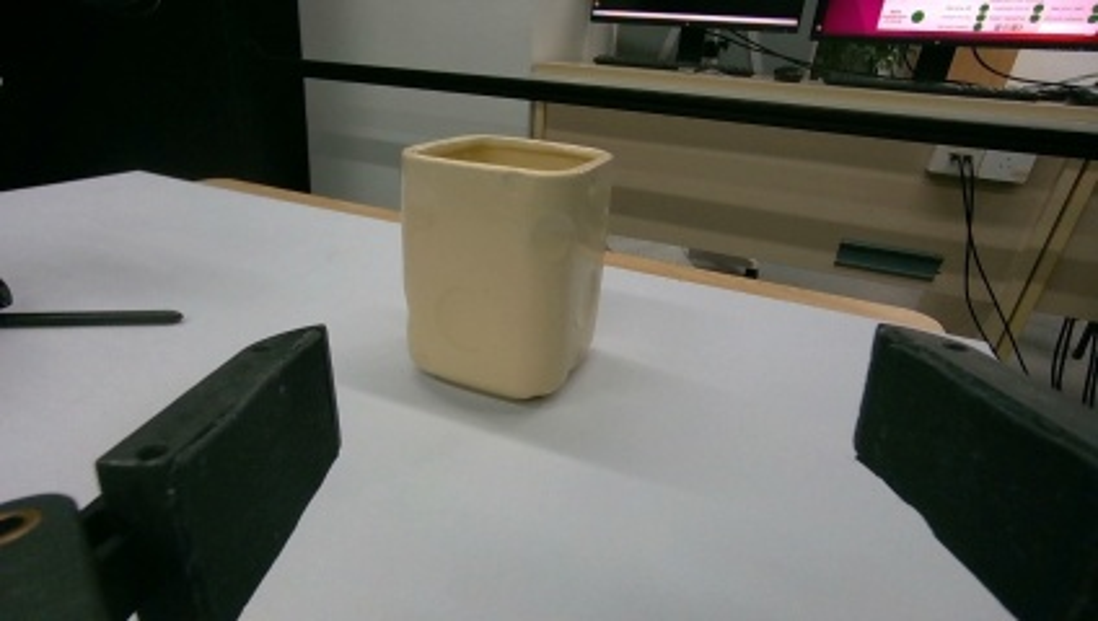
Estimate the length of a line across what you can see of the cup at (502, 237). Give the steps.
Physical span ≈ 13.3 cm
Opposite edges: (494, 395), (508, 137)
Apparent span = √((508 - 494)² + (395 - 137)²) = 258 px
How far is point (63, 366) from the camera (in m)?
0.27
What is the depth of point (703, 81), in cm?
122.5
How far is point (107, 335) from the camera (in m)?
0.30
